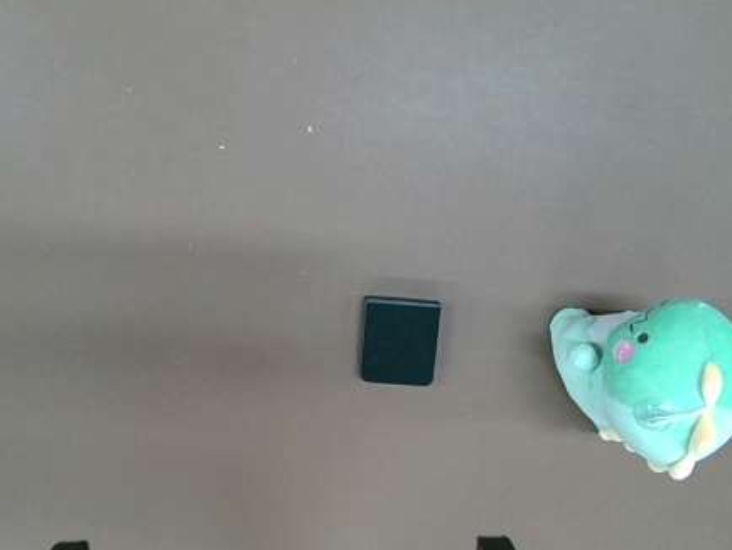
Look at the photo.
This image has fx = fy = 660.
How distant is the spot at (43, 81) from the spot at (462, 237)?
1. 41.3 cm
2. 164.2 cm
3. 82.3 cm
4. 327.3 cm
1
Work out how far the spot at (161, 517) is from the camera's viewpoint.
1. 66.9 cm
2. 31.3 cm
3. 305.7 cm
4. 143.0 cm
1
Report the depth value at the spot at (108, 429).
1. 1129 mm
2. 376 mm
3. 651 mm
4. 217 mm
3
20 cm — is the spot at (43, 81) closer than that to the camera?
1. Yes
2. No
2
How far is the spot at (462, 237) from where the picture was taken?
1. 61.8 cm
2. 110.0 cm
1
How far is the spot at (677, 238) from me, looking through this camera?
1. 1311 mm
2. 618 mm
2
